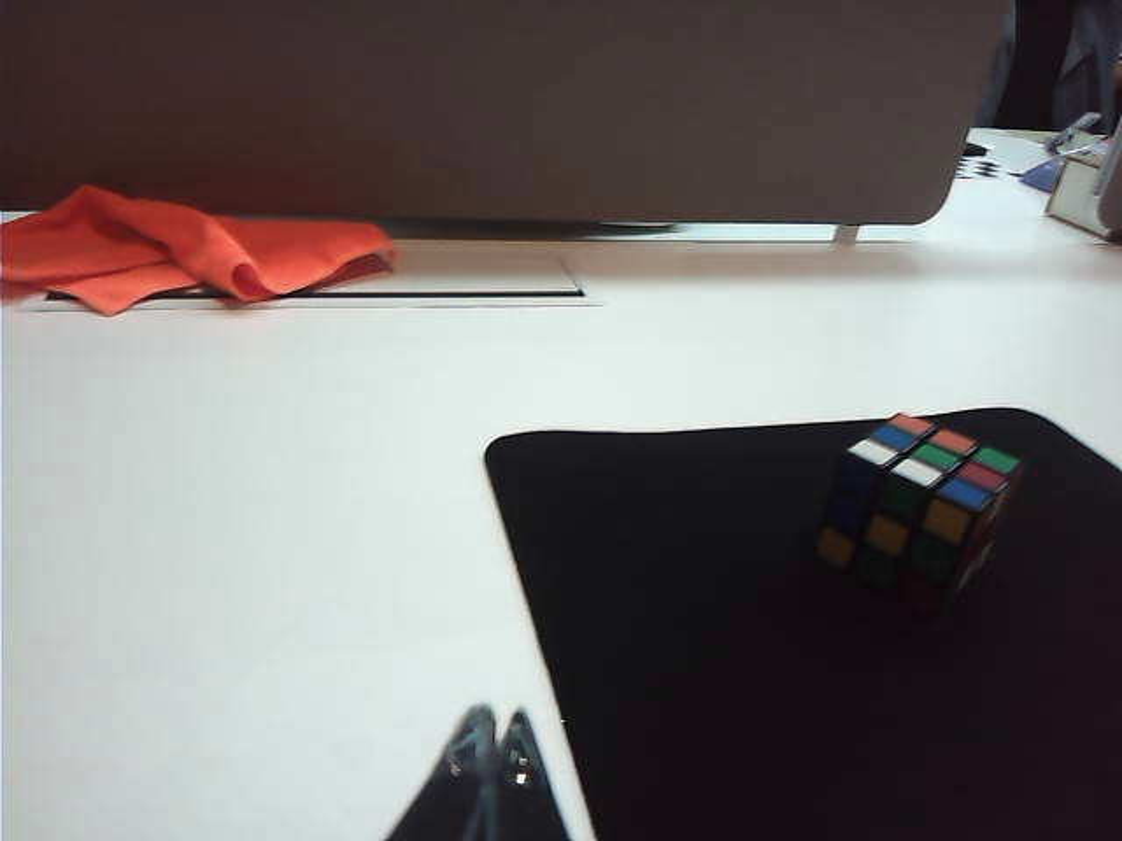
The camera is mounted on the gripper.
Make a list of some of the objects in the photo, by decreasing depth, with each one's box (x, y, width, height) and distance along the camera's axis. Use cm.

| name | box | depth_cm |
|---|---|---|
| red cloth | [0, 186, 393, 128] | 58.2 |
| rubik's cube | [817, 413, 205, 200] | 32.4 |
| black mouse pad | [486, 410, 636, 431] | 29.8 |

